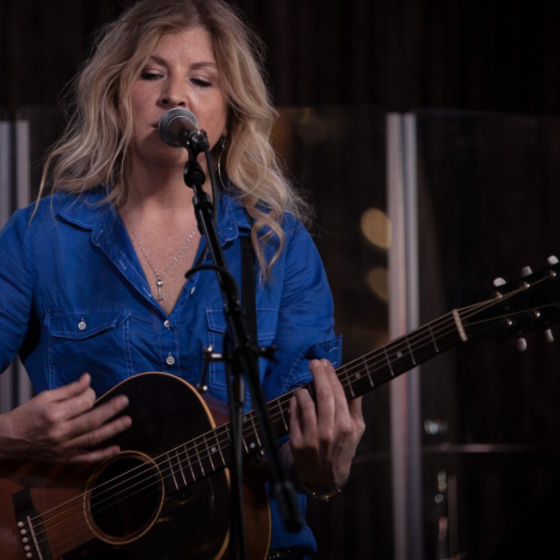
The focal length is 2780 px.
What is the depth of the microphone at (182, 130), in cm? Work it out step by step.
Edges: (158, 133), (205, 133)
True size across the line of sight ≈ 6.6 cm
Size in the image = 205 - 158 = 47 px
Distance from the camera = focal length · true size / size in the image = 2780 · 6.6 / 47 = 390.4 cm
